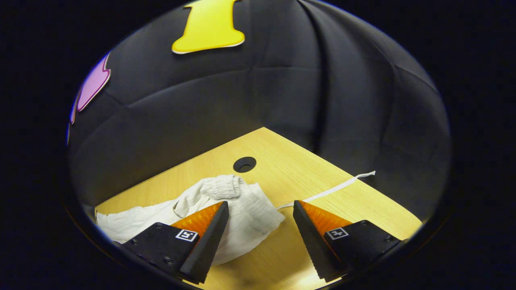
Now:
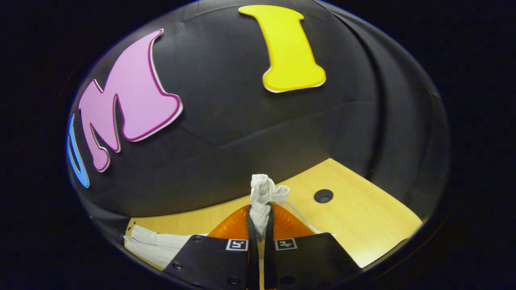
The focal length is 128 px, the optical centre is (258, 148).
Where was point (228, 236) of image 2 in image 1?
on the gripper
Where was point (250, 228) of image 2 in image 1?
on the gripper
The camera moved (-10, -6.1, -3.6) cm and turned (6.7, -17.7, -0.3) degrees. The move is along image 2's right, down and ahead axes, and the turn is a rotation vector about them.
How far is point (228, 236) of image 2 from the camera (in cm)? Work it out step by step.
Match in image 1: it moves with the camera, so can't triangulate
Depth ≈ 6.7 cm
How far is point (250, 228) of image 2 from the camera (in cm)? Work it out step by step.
Match in image 1: it moves with the camera, so can't triangulate
Depth ≈ 8.2 cm
